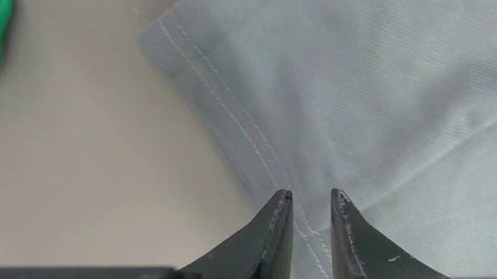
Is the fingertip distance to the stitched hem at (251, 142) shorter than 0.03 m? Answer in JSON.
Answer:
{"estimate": false}
